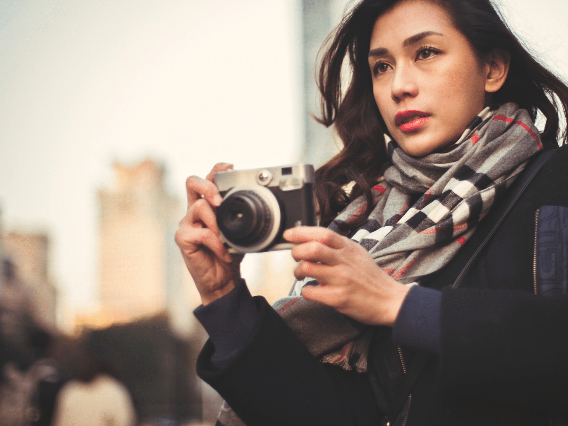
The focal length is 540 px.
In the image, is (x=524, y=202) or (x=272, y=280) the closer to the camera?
(x=524, y=202)

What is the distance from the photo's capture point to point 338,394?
1.16 meters

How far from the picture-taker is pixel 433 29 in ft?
4.18

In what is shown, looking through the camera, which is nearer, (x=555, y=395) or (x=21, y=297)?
(x=555, y=395)

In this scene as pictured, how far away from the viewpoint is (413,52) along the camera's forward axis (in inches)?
51.3

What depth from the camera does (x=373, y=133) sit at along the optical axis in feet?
5.20

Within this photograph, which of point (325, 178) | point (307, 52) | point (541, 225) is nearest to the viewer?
point (541, 225)

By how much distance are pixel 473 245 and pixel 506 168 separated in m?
0.18

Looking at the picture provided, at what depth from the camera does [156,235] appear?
183 feet

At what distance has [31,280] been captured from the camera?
42494 millimetres

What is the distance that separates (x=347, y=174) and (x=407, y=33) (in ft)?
1.37

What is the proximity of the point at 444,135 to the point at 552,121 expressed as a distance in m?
0.35

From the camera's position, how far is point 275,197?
3.53ft

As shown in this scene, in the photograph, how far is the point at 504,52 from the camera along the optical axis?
136cm

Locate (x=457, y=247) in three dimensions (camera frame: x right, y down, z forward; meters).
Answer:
(0.36, 0.07, 1.11)

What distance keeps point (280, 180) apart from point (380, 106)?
0.43 metres

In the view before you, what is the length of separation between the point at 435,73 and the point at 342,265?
61 centimetres

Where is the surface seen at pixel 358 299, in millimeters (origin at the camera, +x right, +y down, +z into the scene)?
(125, 145, 903)

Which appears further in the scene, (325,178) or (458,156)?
(325,178)

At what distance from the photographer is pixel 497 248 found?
1087 mm

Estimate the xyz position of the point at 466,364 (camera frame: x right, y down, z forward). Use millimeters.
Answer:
(294, 243, 854)

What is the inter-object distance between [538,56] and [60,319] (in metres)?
44.3

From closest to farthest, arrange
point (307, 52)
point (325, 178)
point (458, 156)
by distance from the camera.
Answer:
1. point (458, 156)
2. point (325, 178)
3. point (307, 52)
